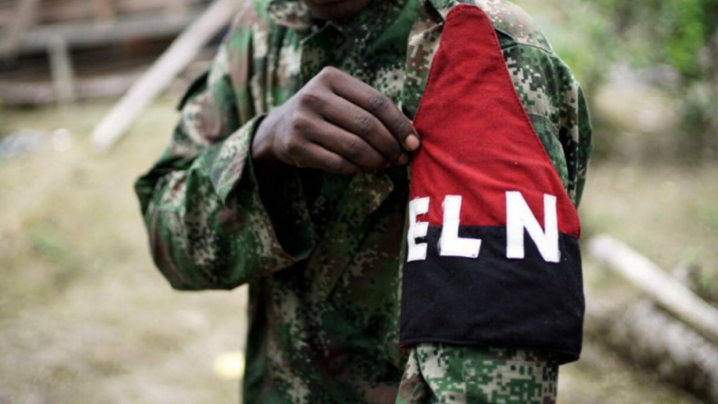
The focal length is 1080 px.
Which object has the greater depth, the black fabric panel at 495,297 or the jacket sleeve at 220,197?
the jacket sleeve
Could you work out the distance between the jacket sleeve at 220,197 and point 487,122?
28.2 centimeters
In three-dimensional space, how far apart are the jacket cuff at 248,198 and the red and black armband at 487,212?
26.4 centimeters
